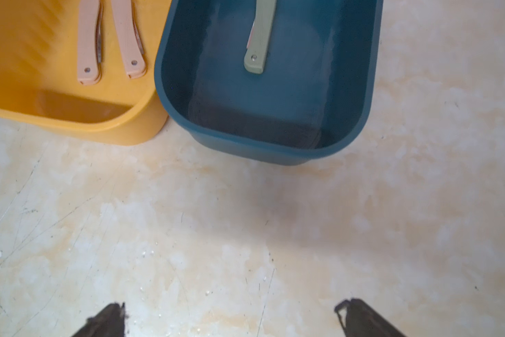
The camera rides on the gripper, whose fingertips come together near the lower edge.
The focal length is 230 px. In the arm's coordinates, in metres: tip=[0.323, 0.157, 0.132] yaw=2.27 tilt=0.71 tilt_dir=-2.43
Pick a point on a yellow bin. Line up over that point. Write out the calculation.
Yellow bin: at (15, 55)
Going straight down, the gripper lands at: (232, 284)
Gap right in the picture ≈ -0.215 m
Gap up in the picture ≈ 0.202 m
Picture right, in the arm's axes = (cos(yaw), sin(yaw)) = (cos(2.27), sin(2.27)) = (-0.644, 0.765)
Picture up, in the arm's axes = (-sin(yaw), cos(yaw)) = (-0.765, -0.644)
Move = gap right × picture right + gap up × picture up = -0.215 × (-0.644, 0.765) + 0.202 × (-0.765, -0.644) = (-0.016, -0.295) m
New position = tip + move = (0.323, 0.157) + (-0.016, -0.295) = (0.307, -0.138) m
Distance to move = √((-0.016)² + (-0.295)²) = 0.295 m
Lined up to begin with (within 0.02 m)? 0.295 ≥ 0.02, so no
